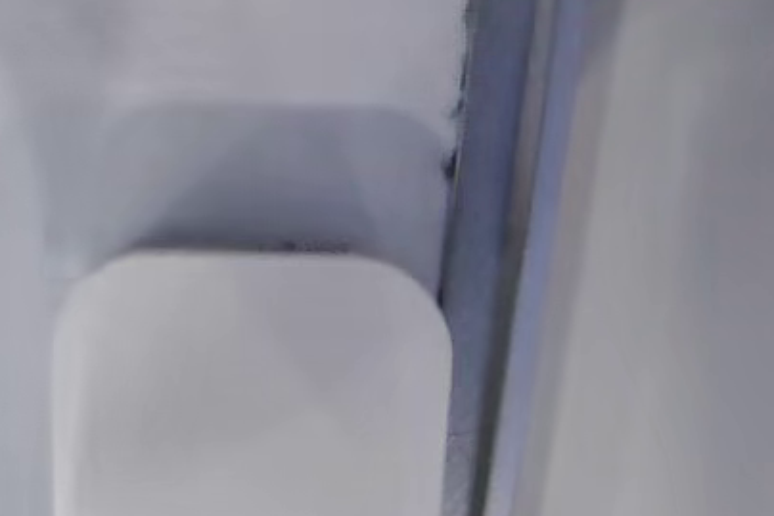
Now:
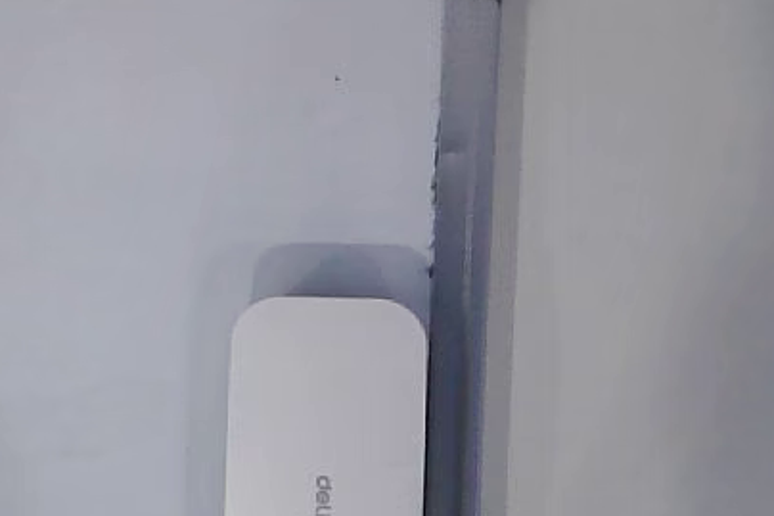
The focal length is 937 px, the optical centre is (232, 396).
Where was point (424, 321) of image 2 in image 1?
[431, 268]
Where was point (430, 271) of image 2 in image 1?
[447, 168]
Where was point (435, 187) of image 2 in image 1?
out of view
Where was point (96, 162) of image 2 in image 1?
out of view
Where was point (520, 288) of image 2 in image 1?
[608, 195]
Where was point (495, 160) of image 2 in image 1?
out of view
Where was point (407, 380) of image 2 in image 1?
[413, 436]
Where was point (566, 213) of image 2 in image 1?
[716, 47]
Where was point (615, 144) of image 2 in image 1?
out of view
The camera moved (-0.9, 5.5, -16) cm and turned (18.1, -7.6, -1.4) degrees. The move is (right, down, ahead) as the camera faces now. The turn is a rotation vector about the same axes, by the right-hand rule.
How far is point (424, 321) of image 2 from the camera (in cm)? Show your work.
In image 1: (431, 268)
Lens distortion: small
Corrected for the turn = (431, 268) rotated by (-18.1, 7.6, 1.4) degrees = (568, 575)
Disparity in y = 575 - 321 = 254 px
Pixels from centre = 575 - 396 = 179 px
Depth = (focal length · move down - pixels from centre · move ahead) / disparity = (937 · 5.5 - 179 · (-16)) / 254 = (5153.5 - (-2864)) / 254 = 8017.5 / 254 = 31.6 cm
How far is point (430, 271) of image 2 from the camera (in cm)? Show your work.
In image 1: (447, 168)
Lens distortion: small
Corrected for the turn = (447, 168) rotated by (-18.1, 7.6, 1.4) degrees = (578, 473)
Disparity in y = 473 - 271 = 202 px
Pixels from centre = 473 - 396 = 77 px
Depth = (focal length · move down - pixels from centre · move ahead) / disparity = (937 · 5.5 - 77 · (-16)) / 202 = (5153.5 - (-1232)) / 202 = 6385.5 / 202 = 31.6 cm
